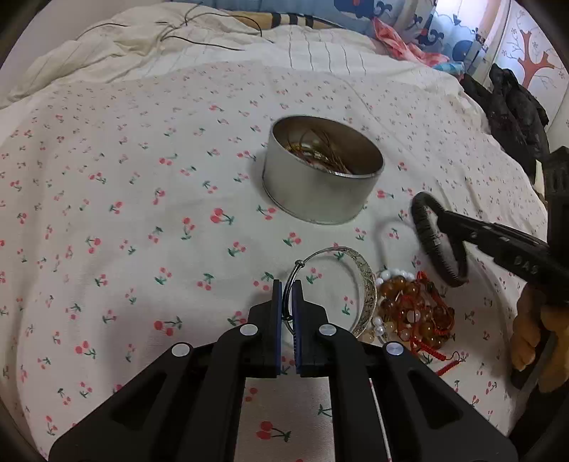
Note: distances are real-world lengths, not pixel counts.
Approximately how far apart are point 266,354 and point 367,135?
0.958 feet

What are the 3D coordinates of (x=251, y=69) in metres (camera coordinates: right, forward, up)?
(-0.063, 0.353, 0.331)

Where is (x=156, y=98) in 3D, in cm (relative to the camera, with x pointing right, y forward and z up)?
(-19.7, 25.1, 20.7)

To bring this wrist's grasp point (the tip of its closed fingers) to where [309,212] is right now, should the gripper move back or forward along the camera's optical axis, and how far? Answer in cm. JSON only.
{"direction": "forward", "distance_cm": 3.6}

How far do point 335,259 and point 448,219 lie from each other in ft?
0.356

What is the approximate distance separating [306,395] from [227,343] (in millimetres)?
74

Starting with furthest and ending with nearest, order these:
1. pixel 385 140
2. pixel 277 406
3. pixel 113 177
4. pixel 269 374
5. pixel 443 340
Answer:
1. pixel 385 140
2. pixel 113 177
3. pixel 443 340
4. pixel 277 406
5. pixel 269 374

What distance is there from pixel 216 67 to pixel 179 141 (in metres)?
0.286

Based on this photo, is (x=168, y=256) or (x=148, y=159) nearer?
(x=168, y=256)

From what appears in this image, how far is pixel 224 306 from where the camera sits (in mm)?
131

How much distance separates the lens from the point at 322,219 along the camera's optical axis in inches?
6.69

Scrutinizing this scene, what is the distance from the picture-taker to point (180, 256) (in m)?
0.144

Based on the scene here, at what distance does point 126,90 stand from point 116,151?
0.856 feet

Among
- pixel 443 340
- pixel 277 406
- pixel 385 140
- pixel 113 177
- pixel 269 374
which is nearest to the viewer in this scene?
pixel 269 374

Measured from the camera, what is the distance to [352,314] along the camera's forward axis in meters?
0.139

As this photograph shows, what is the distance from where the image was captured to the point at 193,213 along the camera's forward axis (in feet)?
0.526

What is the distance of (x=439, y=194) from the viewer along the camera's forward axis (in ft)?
0.701

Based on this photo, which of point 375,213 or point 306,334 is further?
point 375,213

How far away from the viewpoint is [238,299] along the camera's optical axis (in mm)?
135

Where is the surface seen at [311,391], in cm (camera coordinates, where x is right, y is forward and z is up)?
(1.7, 10.4, -9.5)

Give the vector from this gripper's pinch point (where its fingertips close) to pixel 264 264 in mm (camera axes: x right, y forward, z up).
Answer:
(-13, 18, 12)

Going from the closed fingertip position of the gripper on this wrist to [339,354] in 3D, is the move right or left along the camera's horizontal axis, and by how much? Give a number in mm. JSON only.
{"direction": "right", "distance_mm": 19}

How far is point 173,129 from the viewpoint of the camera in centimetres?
19.8

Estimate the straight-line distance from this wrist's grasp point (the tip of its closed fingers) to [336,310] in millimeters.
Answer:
42

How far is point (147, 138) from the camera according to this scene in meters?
0.186

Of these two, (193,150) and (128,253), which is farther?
(193,150)
